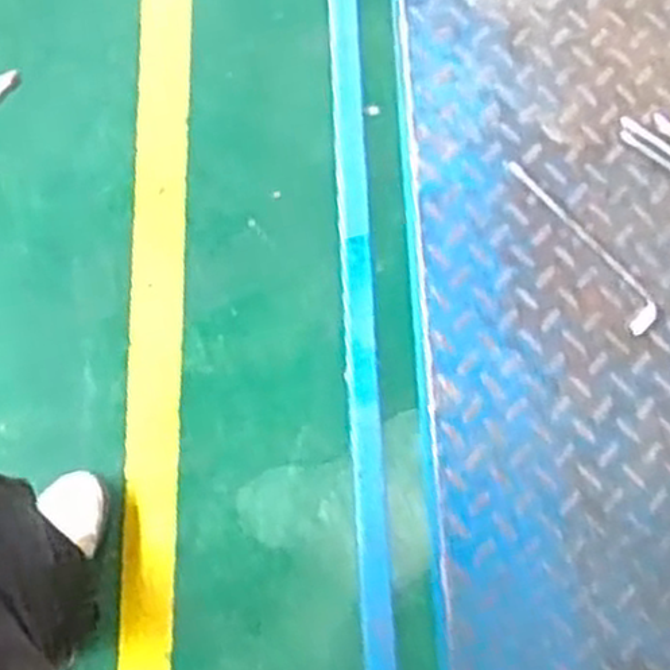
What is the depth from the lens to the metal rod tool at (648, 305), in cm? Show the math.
Edge pixels: (515, 161), (646, 335)
True span across the view ≈ 19.8 cm
Span in the image = √((646 - 515)² + (335 - 161)²) = 218 px
Focal length ≈ 1020 px
Distance from the camera = focal length · true span / span in the image = 1020 · 19.8 / 218 = 92.6 cm
